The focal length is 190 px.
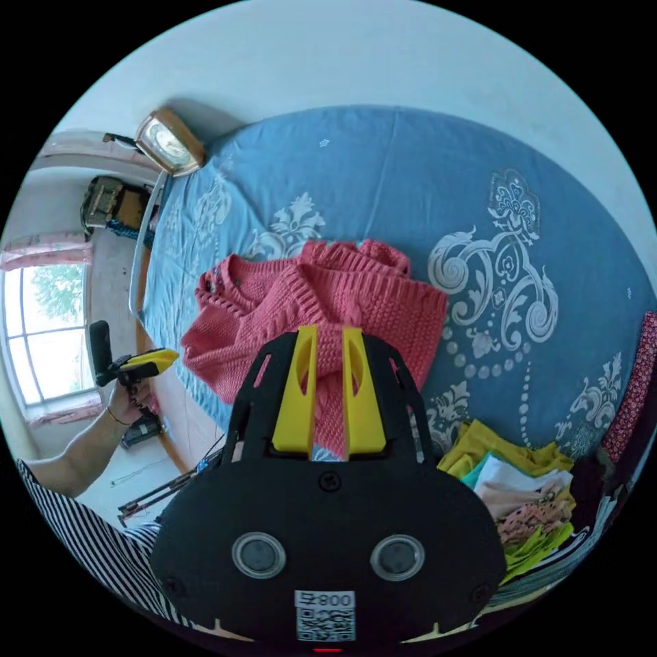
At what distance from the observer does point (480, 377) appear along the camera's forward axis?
0.222 metres

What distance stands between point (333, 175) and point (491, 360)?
1.298ft

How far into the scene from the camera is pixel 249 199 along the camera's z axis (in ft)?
1.185

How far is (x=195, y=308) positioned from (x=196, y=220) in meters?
0.304

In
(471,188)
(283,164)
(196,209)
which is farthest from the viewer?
(196,209)

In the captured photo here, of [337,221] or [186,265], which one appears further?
[186,265]

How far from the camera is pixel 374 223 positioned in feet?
0.858

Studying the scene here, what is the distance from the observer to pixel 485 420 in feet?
0.720

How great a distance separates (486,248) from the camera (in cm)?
19.8

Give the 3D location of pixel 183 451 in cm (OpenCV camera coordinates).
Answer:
(-274.3, 215.3, 246.7)

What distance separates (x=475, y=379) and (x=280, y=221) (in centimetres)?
43.4

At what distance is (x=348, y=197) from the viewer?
0.887 ft

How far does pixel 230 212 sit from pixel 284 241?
0.230 meters

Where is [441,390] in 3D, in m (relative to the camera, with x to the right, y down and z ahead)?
(0.162, 0.083, 0.248)

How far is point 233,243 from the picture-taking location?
397mm

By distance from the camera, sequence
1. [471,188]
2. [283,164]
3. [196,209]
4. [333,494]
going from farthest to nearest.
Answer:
[196,209], [283,164], [471,188], [333,494]

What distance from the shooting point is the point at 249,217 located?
366mm

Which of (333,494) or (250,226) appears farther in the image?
(250,226)

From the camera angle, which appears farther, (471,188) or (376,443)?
(471,188)

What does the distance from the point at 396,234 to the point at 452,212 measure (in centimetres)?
9.3

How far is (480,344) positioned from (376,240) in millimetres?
215

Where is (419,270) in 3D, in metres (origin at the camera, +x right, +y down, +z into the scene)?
(0.124, -0.089, 0.244)

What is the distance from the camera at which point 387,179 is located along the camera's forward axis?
239 mm
